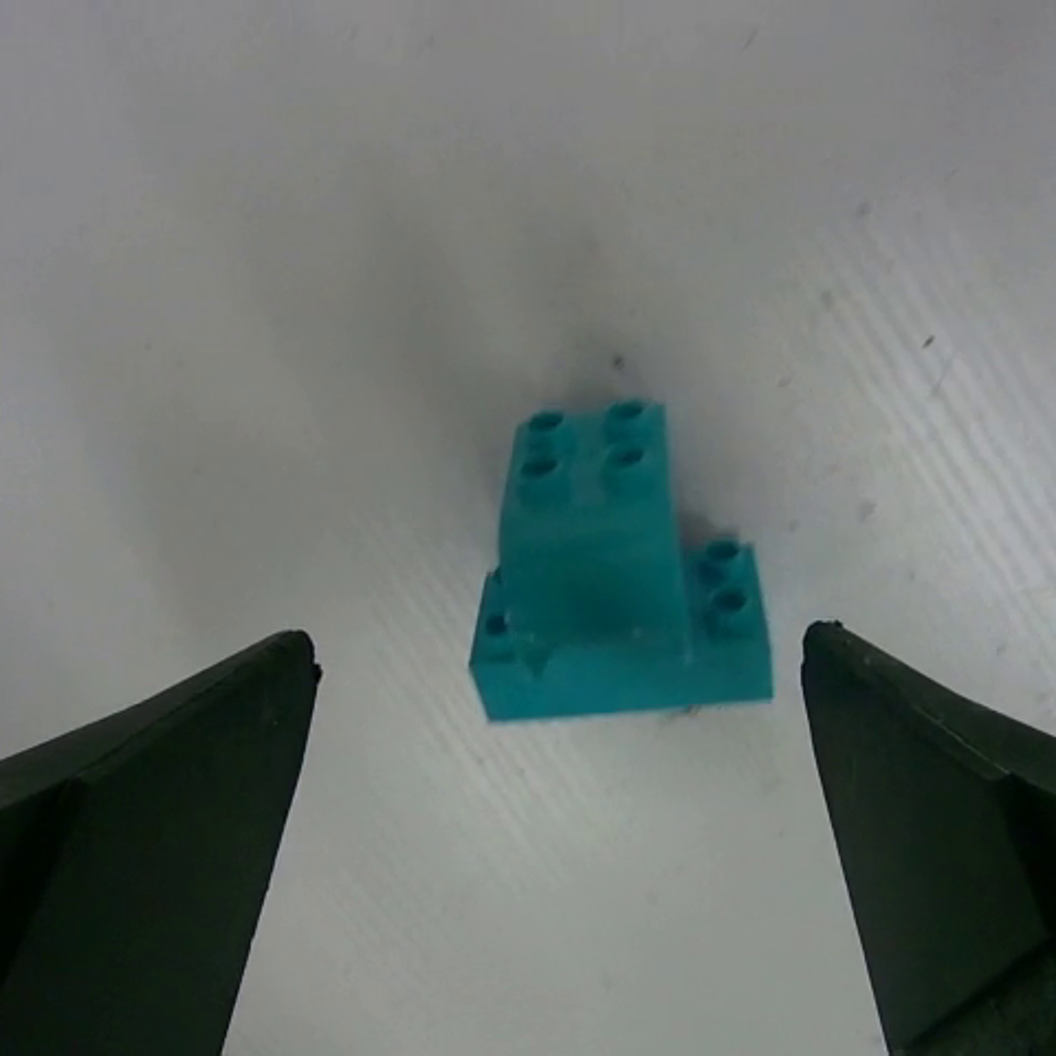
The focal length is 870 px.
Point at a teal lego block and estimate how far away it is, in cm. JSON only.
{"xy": [606, 621], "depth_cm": 16.0}
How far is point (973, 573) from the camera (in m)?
0.204
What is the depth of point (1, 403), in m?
0.219
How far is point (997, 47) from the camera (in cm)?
17.9
